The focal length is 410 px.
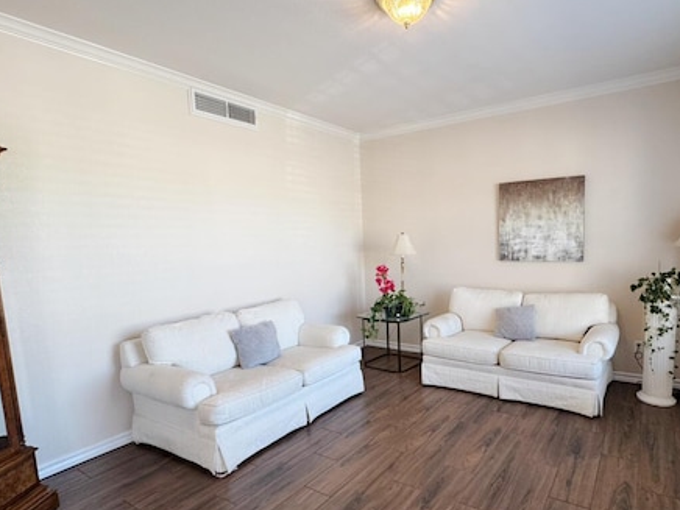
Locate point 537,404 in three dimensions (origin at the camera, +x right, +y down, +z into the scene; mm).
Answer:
(1623, 1227, 3092)

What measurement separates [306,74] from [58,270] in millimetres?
2223

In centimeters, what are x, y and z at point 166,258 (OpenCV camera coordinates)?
(-131, 4, 338)

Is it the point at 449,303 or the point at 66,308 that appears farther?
the point at 449,303

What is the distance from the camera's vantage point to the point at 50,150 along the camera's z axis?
2.86 metres

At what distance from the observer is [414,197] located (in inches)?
189

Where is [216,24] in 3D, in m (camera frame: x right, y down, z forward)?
(-0.71, -1.37, 2.68)

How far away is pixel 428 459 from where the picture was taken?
248 centimetres

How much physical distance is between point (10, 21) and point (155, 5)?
88cm

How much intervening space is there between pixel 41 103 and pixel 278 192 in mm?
1881

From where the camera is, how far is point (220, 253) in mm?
3746

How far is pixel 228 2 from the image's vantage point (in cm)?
245

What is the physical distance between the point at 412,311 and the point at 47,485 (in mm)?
3132

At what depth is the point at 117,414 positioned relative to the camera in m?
3.08

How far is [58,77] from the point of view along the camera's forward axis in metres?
2.92

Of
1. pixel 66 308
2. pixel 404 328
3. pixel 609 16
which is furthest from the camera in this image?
pixel 404 328

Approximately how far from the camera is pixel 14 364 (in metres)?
2.67

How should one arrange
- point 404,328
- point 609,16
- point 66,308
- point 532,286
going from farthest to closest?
1. point 404,328
2. point 532,286
3. point 66,308
4. point 609,16

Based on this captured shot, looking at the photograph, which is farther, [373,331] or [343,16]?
[373,331]

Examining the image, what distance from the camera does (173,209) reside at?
345 centimetres

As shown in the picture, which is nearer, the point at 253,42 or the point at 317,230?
the point at 253,42

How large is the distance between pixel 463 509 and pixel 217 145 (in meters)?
3.30

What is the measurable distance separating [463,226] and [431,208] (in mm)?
458
